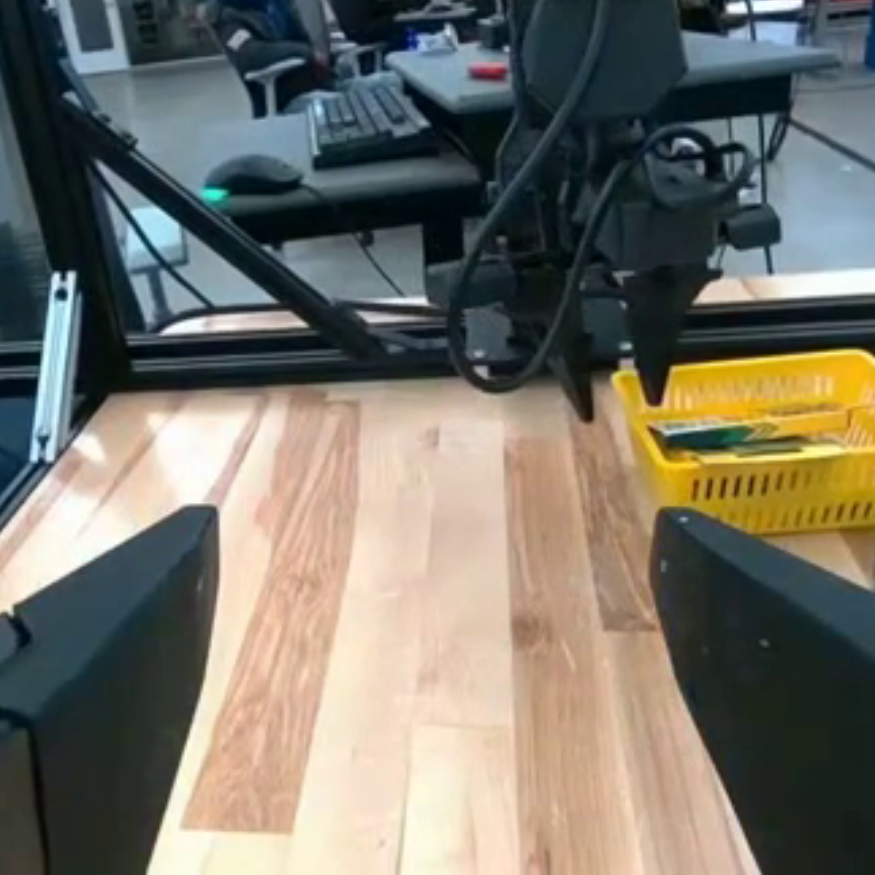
* **axial distance tip to the yellow basket at pixel x=776, y=494:** 31 cm
* **L/R of the yellow basket at pixel x=776, y=494 w.r.t. gripper:** right
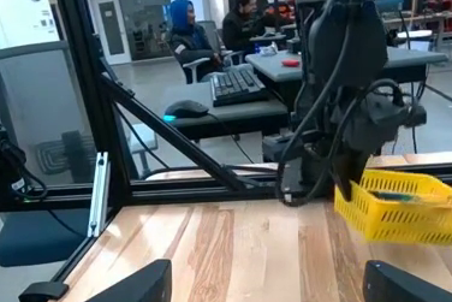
* **axial distance tip to the yellow basket at pixel x=427, y=223:** 31 cm
* **L/R of the yellow basket at pixel x=427, y=223 w.r.t. gripper:** right
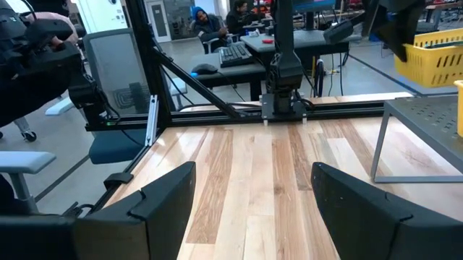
* **axial distance tip to the yellow basket at pixel x=431, y=68:** 22 cm
* **L/R of the yellow basket at pixel x=431, y=68 w.r.t. gripper:** right
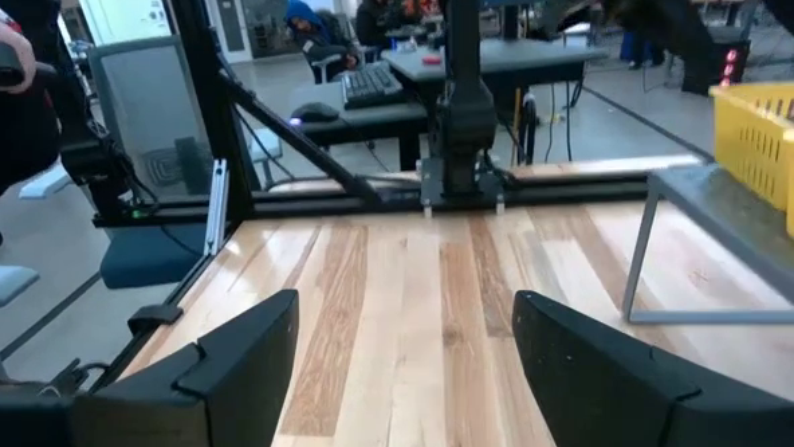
* **axial distance tip to the basket at pixel x=759, y=161:** 18 cm
* **L/R of the basket at pixel x=759, y=161 w.r.t. gripper:** right
